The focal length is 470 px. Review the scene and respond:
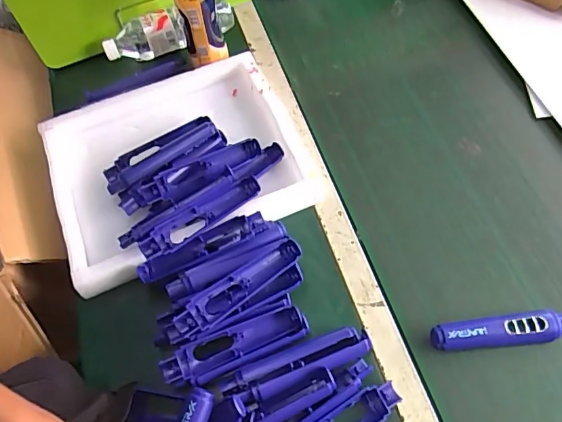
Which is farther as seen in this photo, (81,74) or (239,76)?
(81,74)

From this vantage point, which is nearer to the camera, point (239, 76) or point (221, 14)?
point (239, 76)

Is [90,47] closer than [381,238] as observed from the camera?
No

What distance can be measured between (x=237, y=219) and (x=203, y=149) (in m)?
0.13

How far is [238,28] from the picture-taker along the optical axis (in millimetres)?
863

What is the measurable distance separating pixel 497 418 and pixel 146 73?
72.8cm

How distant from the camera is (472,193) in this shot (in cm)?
68.0

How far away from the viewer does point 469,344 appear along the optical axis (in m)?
0.57

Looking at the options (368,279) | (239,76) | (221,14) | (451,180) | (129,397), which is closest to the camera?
(129,397)

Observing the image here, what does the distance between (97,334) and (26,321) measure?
9.3cm

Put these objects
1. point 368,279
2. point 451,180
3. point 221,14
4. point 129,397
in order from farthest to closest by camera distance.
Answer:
point 221,14 > point 451,180 > point 368,279 > point 129,397

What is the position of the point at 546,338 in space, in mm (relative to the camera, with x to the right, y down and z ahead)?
(326, 156, 579)

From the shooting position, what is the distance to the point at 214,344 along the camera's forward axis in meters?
0.58

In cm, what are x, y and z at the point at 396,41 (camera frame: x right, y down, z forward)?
(20.6, -30.4, 84.3)

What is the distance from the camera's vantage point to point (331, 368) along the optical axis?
21.85 inches

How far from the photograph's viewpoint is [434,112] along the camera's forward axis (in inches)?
30.08

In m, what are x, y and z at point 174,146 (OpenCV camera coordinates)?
(-0.156, -0.094, 0.691)

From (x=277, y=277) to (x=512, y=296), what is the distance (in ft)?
0.99

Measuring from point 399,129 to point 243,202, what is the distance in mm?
295

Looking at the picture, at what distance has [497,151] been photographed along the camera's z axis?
0.71 meters

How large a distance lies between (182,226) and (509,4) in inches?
28.59

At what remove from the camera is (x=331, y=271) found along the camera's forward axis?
634 millimetres

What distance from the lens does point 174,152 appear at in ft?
2.25
